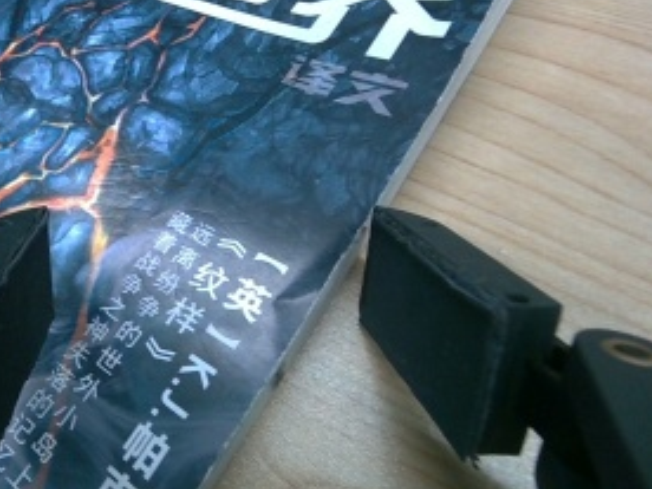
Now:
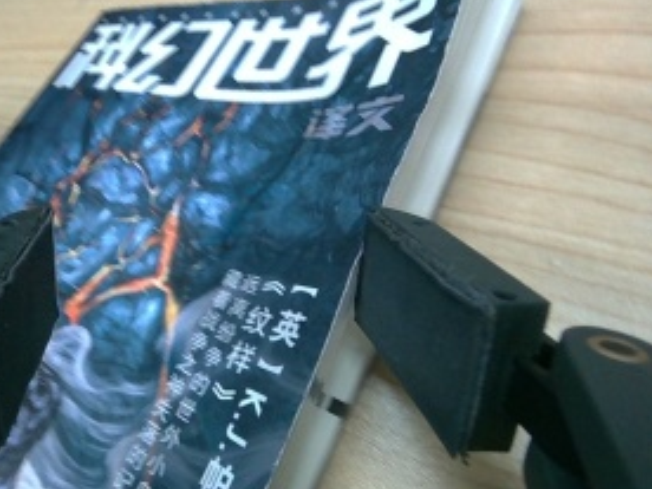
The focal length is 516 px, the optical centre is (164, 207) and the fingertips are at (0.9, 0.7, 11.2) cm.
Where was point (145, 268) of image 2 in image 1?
[71, 184]
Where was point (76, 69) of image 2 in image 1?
out of view
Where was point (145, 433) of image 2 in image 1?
[54, 378]
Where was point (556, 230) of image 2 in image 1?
[509, 220]
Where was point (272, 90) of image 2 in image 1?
[249, 13]
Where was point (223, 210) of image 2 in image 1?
[175, 137]
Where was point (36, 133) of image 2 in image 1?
out of view
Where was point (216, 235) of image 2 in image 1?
[163, 164]
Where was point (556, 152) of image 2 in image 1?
[521, 141]
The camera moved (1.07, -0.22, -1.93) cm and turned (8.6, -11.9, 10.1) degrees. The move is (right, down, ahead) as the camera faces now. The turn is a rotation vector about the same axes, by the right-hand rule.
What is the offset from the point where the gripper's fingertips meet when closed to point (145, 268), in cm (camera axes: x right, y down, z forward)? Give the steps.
Same point in image 1: (71, 184)
Lens distortion: small
With the camera's turn undone = (71, 184) rotated by (-8.6, 11.9, -10.1) degrees = (183, 268)
Disparity in x = 183 - 145 = 38 px
Pixels from centre = 183 - 164 = 19 px
Depth = (focal length × move right - pixels from centre × move ahead) / disparity = (516 × 1.07 - 19 × (-1.93)) / 38 = (552.12 - (-36.67)) / 38 = 588.79 / 38 = 15.5 cm
Right of the camera = (x - centre x) × depth / focal length = (145 - 164) × 15.5 / 516 = -0.6 cm
Down from the camera = (y - centre y) × depth / focal length = (268 - 207) × 15.5 / 516 = 1.8 cm
From the fingertips = (right, down, depth) - fingertips = (-0.6, 1.8, 15.5) - (0.9, 0.7, 11.2) = (-1.5, 1.1, 4.3) cm
Between the fingers? no
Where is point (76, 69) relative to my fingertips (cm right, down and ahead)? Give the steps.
Same point in image 1: out of view, so can't triangulate
Depth ≈ 23.9 cm
Right of the camera = (x - centre x) × depth / focal length = (76 - 164) × 23.9 / 516 = -4.1 cm
Down from the camera = (y - centre y) × depth / focal length = (69 - 207) × 23.9 / 516 = -6.4 cm
From the fingertips = (right, down, depth) - fingertips = (-4.1, -6.4, 23.9) - (0.9, 0.7, 11.2) = (-5.0, -7.1, 12.7) cm
Between the fingers? no
